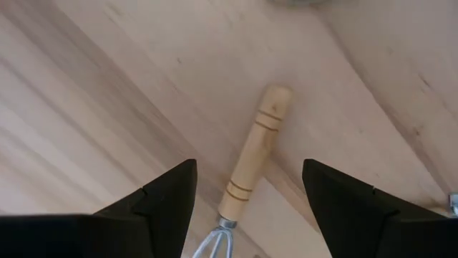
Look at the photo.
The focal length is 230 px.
how much further does the gripper need to advance to be level with the small rake at (245, 187)
In inches, please. Answer in JSON. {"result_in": 1.3}
How far up or down in the gripper frame must the TCP shift to be aligned with the small rake at (245, 187) in inches? Answer in JSON. Positive means up. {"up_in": -1.2}
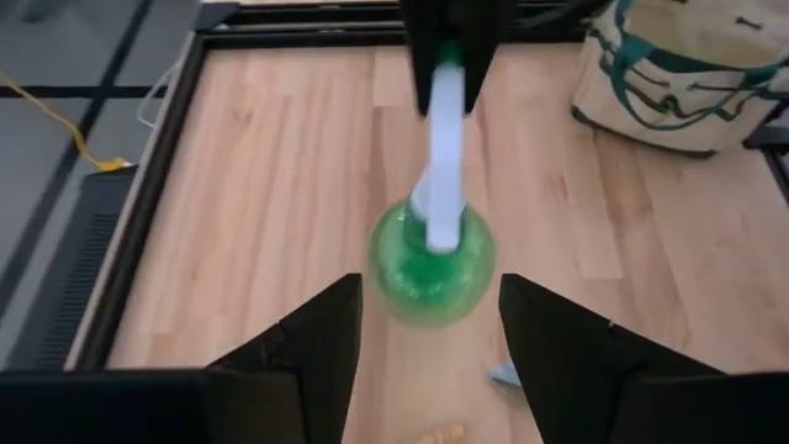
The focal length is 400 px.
how much further does the gripper need to advance to be level with the bag at (690, 67)
In inches, please. Answer in JSON. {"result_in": 11.7}
How far up or down in the gripper frame must the TCP shift to be aligned with the bag at (690, 67) in inches? Answer in JSON. Use signs: + is up. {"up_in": 2.7}
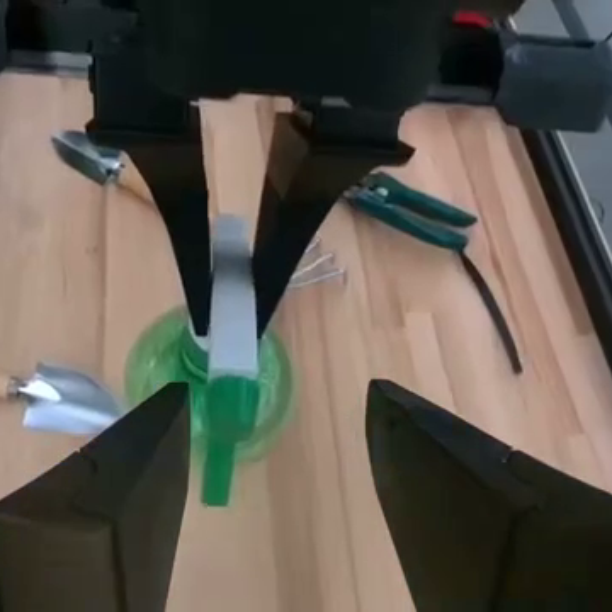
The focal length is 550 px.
how much further does the gripper need to advance to be level with the bottle at (213, 383)
In inches, please. Answer in JSON. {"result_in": 1.5}
